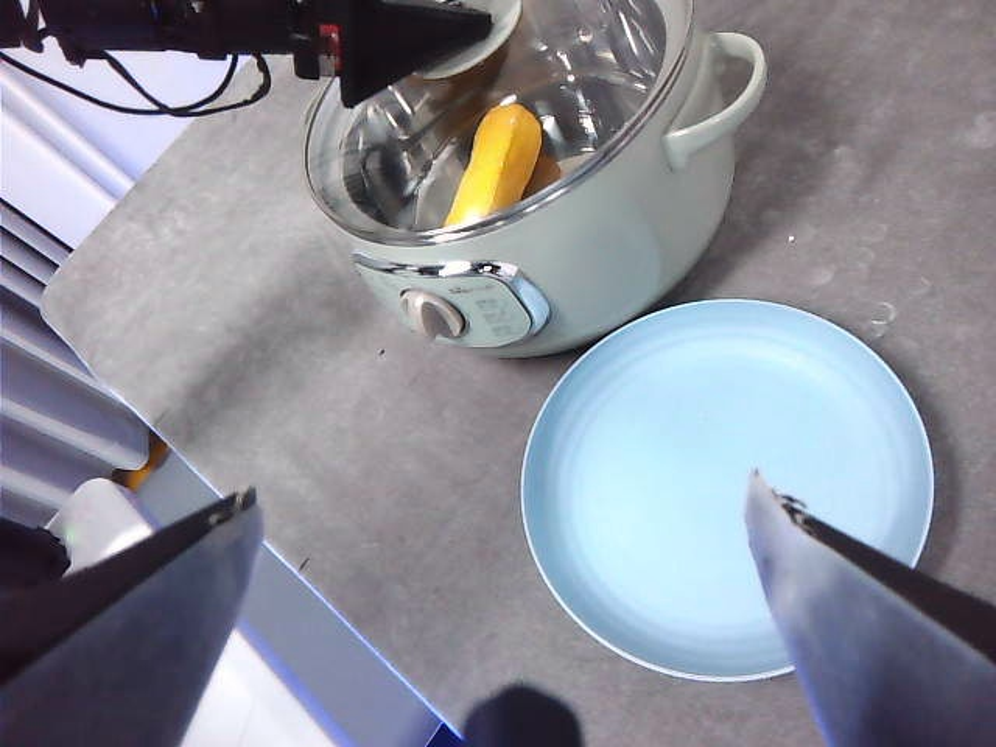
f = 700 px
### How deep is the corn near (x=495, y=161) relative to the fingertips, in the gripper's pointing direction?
Roughly 13.7 inches.

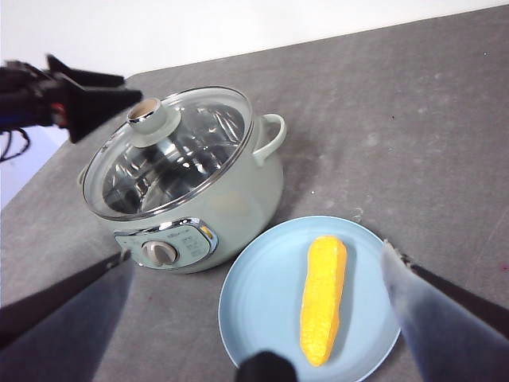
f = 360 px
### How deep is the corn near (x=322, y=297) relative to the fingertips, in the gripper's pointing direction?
Roughly 6.9 inches.

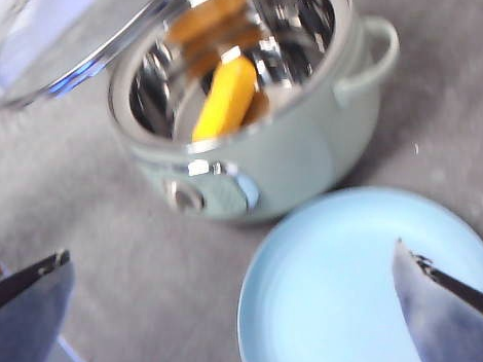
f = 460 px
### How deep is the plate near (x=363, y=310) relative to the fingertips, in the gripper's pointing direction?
Roughly 7.3 inches.

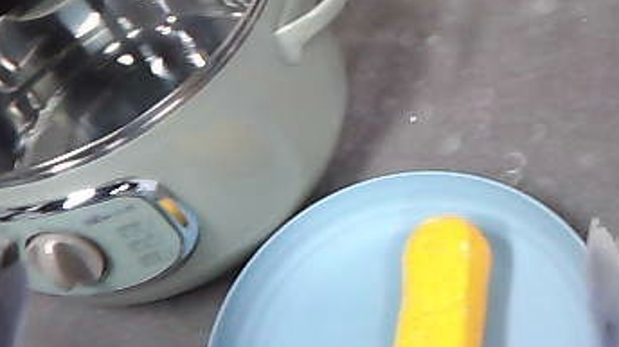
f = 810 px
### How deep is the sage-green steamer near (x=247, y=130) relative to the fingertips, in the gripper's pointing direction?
Roughly 10.3 inches.

